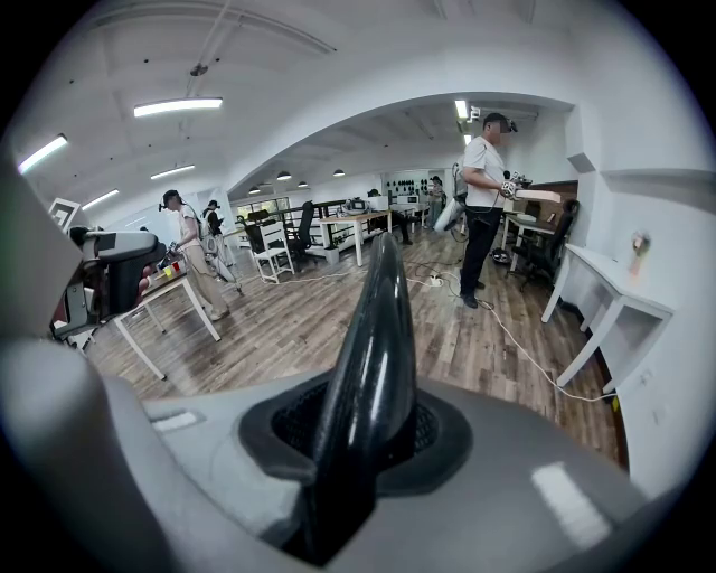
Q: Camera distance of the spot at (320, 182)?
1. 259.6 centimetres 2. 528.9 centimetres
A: 2
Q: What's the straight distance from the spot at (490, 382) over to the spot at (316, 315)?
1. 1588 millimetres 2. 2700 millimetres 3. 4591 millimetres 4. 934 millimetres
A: 1
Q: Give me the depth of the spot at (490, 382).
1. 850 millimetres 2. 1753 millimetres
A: 1
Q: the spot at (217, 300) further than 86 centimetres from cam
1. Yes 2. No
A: 1
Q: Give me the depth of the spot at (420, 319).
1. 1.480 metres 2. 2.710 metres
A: 1
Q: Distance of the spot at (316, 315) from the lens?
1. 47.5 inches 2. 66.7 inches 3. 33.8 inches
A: 2
